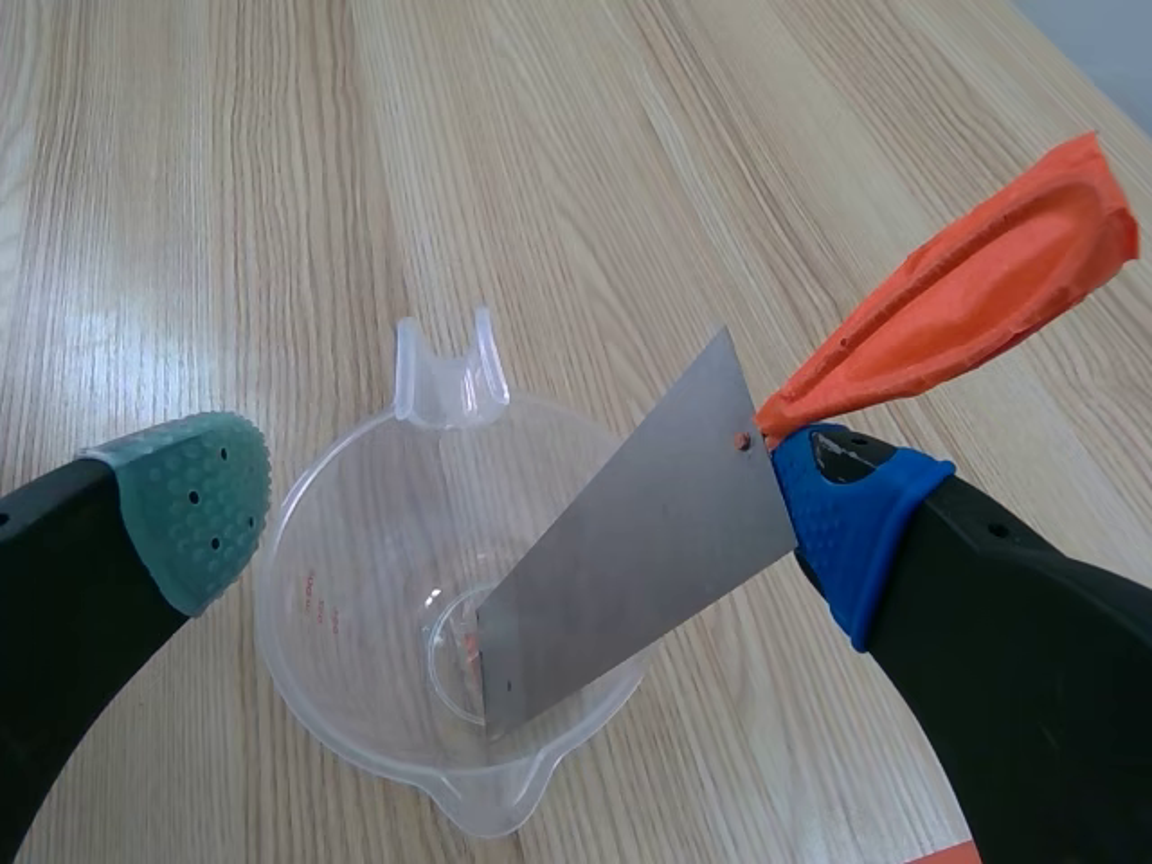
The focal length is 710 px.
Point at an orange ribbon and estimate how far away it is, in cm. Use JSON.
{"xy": [972, 290], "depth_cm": 8.9}
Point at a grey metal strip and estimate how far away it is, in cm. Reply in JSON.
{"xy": [630, 539], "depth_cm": 15.3}
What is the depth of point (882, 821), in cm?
21.0
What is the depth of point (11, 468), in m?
0.27
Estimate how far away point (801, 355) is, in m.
0.30
